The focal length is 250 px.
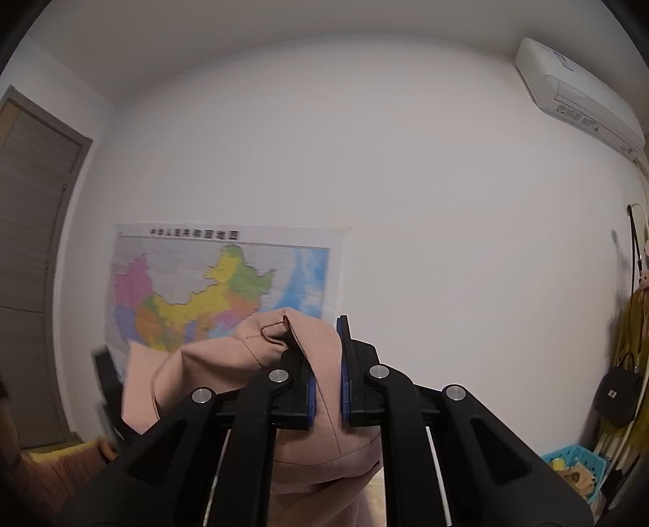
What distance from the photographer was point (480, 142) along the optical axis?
545mm

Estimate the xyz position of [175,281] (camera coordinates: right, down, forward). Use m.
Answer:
(-0.470, 0.060, 0.692)

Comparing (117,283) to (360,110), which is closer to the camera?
(360,110)

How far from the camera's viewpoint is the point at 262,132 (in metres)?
0.716

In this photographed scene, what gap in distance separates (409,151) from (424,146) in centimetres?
4.7

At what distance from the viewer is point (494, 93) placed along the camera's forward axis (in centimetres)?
54.8

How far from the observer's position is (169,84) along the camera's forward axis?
102.2 centimetres

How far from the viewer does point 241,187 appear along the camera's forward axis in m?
0.691

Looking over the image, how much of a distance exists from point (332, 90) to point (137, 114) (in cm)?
135.2

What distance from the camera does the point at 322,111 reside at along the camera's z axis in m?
0.678

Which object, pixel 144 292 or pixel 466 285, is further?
pixel 144 292

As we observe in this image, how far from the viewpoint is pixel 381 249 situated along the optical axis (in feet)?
1.871

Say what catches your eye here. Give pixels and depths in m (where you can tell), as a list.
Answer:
- plain white wall (406,183): 0.582 m
- blue basket (573,458)
- coloured map (219,292): 0.639 m
- air conditioner (576,97)
- grey-brown door (33,227)
- dark bag (619,399)

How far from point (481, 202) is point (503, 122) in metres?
0.330

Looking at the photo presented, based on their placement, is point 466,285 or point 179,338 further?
point 179,338

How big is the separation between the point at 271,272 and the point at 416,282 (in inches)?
13.86

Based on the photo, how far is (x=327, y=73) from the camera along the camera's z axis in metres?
0.709

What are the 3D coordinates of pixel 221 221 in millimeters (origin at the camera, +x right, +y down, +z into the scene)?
(-297, -122, 684)
